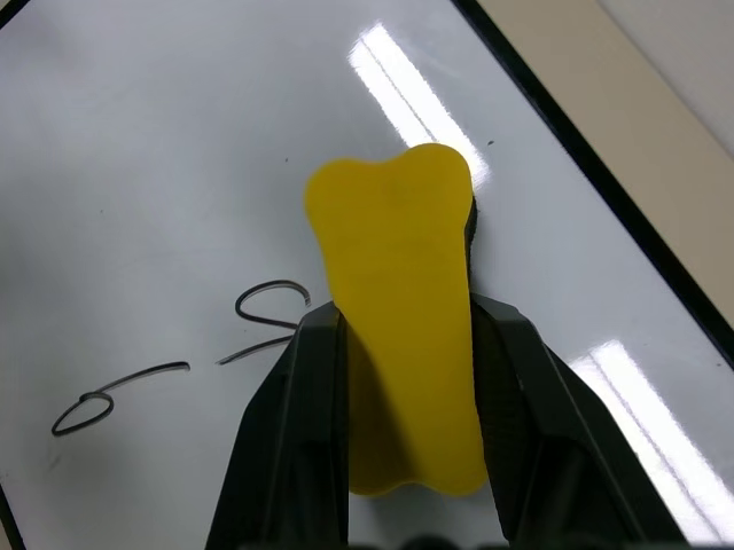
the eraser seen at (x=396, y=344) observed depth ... 3.4 inches
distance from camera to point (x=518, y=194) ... 4.1 inches
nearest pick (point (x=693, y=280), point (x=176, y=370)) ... point (x=693, y=280)
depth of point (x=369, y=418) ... 3.4 inches
